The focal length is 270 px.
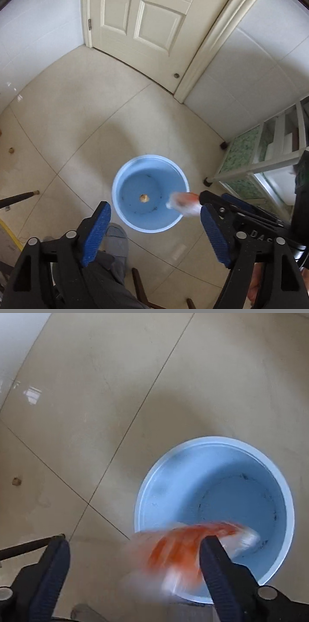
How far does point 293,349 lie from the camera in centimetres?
56.8

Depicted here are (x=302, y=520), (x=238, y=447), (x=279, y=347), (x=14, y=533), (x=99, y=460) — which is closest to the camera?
(x=238, y=447)

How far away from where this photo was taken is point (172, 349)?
0.728 meters

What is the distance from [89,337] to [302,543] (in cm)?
94.8

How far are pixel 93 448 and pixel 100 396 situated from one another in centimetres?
17.3

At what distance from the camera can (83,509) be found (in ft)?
2.539

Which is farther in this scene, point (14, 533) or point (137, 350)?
point (14, 533)

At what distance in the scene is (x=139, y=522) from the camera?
40.4 cm

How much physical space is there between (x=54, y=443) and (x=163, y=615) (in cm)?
65.4

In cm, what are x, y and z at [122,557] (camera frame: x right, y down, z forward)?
(-8.4, 24.5, 69.2)

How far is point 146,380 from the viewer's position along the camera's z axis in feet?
2.465

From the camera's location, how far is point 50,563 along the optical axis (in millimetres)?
95

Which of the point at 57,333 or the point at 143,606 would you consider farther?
the point at 57,333

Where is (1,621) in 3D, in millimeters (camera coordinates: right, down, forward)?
(-45, 47, 60)

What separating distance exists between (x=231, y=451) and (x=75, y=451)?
554 mm

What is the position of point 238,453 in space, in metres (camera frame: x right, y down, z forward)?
(0.136, -0.022, 0.414)

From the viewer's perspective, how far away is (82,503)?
77.9cm

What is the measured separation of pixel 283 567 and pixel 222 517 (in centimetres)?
18.2

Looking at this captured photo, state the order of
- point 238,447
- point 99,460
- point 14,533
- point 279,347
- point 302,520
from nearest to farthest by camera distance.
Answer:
point 238,447, point 302,520, point 279,347, point 99,460, point 14,533

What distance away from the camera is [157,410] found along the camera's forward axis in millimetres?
718

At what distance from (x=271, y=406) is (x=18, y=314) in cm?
107.8

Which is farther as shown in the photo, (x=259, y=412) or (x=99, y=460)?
(x=99, y=460)

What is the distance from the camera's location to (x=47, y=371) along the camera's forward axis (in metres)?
0.982
